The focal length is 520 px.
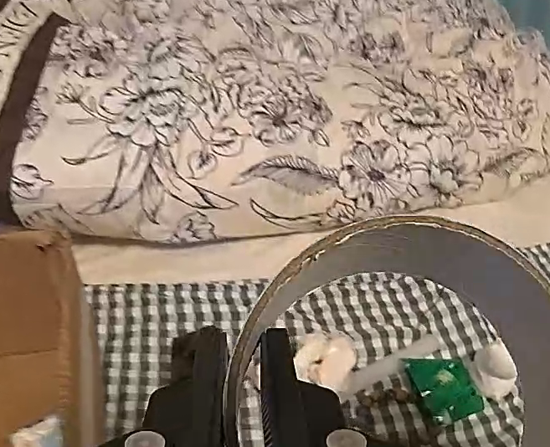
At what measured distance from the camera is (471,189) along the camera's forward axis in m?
0.71

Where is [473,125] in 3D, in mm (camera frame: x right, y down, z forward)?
(294, -143, 713)

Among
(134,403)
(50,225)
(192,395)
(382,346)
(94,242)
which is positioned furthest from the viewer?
(94,242)

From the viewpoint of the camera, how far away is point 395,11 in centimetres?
84.4

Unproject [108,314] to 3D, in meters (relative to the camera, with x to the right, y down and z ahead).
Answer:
(-0.180, 0.100, 0.536)

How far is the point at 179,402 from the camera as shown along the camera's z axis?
9.1cm

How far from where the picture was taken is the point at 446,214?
720mm

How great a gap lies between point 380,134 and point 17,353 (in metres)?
0.52

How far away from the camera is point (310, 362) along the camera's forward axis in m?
0.46

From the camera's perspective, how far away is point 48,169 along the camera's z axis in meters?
0.55

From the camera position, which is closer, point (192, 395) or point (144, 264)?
point (192, 395)

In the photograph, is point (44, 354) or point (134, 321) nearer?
point (44, 354)

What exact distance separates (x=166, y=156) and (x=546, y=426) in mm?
529

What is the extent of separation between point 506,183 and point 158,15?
60.0cm

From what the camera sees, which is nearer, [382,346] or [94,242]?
[382,346]

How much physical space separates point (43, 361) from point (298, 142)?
0.39m

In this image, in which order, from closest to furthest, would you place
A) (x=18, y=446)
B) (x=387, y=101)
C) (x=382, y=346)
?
(x=18, y=446), (x=382, y=346), (x=387, y=101)

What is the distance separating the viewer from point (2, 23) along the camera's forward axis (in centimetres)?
57.1

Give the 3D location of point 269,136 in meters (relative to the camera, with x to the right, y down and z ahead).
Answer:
(-0.007, -0.106, 0.624)

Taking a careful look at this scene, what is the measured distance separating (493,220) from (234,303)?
0.40m

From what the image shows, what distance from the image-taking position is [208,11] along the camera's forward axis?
71.6 cm

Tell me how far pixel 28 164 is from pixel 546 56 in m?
0.88

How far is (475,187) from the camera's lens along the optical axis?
0.72m
